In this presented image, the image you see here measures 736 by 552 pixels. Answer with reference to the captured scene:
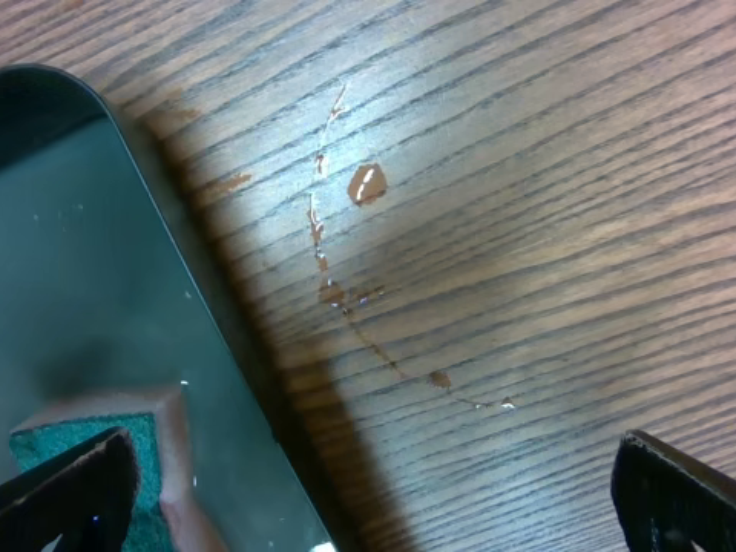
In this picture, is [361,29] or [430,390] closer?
[361,29]

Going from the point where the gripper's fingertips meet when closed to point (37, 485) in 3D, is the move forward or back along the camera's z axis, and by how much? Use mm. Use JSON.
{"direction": "back", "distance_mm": 25}

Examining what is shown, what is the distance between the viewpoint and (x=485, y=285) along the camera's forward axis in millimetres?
184

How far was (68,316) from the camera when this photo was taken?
190mm

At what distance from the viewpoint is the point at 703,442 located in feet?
0.628

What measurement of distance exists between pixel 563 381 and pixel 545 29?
12.7 centimetres

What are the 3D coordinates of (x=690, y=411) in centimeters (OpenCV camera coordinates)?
(12.5, 5.2, 19.0)

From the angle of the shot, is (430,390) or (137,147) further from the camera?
(430,390)

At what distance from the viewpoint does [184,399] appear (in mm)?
194

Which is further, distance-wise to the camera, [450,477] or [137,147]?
[450,477]

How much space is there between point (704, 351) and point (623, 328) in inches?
1.29

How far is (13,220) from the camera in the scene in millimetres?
184

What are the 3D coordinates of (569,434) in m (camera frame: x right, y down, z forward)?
(0.079, 0.062, 0.193)

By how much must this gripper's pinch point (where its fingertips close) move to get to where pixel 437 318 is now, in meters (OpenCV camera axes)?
(0.025, -0.019, 0.092)

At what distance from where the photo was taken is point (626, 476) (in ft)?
0.297

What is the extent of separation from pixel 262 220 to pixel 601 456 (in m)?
0.160

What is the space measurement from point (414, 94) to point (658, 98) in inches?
3.34

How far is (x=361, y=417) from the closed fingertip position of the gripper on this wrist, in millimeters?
102

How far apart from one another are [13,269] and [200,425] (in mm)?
92

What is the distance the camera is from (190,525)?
0.198m

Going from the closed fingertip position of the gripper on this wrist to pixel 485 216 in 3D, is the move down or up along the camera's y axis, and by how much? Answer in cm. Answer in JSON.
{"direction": "up", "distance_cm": 5.6}

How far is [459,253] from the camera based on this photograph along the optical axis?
7.19 inches

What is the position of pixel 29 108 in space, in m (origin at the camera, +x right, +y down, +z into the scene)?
(-0.106, -0.053, 0.156)

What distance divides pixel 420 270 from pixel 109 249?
0.116 meters

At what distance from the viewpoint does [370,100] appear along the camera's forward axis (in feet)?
0.573
